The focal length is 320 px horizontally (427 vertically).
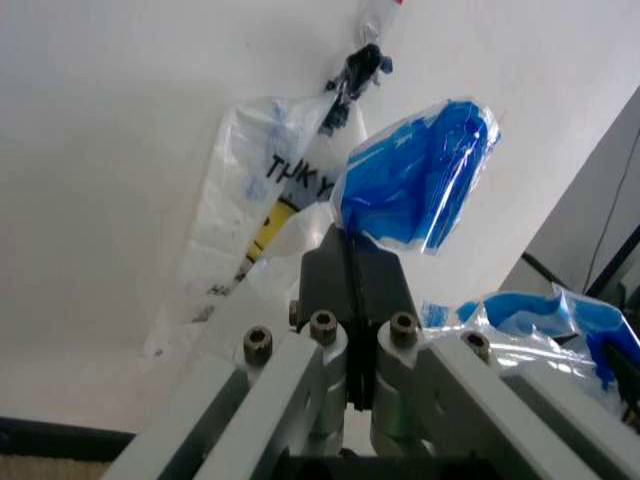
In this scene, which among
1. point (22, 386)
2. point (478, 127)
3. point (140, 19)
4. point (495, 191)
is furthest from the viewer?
point (495, 191)

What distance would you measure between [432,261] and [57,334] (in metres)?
0.605

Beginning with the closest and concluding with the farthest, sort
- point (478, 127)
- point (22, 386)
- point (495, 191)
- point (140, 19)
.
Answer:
point (478, 127), point (140, 19), point (22, 386), point (495, 191)

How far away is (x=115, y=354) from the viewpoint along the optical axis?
48.1 cm

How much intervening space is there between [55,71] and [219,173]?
177 mm

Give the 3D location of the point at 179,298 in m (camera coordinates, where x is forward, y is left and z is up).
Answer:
(0.409, 0.174, -0.054)

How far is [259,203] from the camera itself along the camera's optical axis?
1.340 feet

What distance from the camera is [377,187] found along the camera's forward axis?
0.382 feet

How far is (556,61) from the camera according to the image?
0.523 metres

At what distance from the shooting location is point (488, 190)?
23.22 inches

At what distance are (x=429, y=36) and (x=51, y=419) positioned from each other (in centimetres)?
69.3

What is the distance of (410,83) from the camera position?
456 mm

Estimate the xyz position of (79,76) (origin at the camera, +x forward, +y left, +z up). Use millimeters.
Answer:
(338, 250, 130)

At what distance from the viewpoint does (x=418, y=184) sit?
0.368ft

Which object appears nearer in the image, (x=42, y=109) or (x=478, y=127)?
(x=478, y=127)

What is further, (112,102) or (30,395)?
(30,395)

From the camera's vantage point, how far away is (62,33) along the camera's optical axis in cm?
32.1

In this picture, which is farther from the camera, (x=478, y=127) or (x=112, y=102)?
(x=112, y=102)

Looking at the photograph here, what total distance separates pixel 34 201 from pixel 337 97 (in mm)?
368

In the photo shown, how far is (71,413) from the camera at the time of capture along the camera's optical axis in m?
0.496

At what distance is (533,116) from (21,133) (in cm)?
72.3

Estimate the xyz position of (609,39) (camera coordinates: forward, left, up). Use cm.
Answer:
(53.8, -48.8, 25.3)

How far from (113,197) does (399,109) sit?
0.389 m
